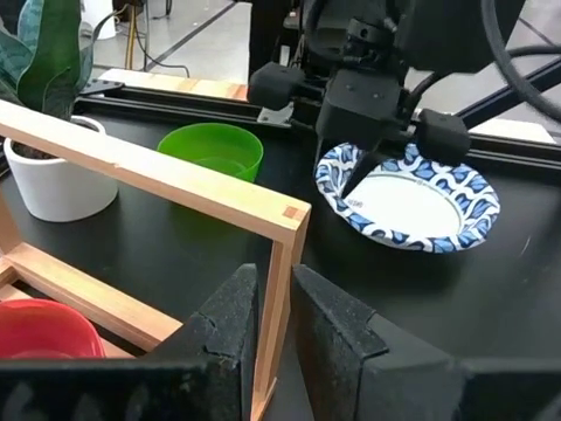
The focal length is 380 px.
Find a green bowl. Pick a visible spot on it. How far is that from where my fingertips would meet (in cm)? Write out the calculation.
Where the fingertips would meet: pixel (274, 280), depth ≈ 11.0 cm
Green bowl: pixel (216, 145), depth ≈ 47.7 cm
Ahead = object depth − fingertip depth = 47.7 − 11.0 = 36.7 cm
Right of the fingertips ≈ -3.9 cm
Down from the fingertips ≈ -10.6 cm
Straight-line distance = √(ahead² + right² + down²) = √(36.7² + (-3.9)² + (-10.6)²) = 38.4 cm
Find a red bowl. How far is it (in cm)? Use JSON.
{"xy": [21, 328], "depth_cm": 23.5}
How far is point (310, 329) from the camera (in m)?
0.084
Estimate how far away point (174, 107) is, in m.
0.602
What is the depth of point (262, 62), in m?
0.897
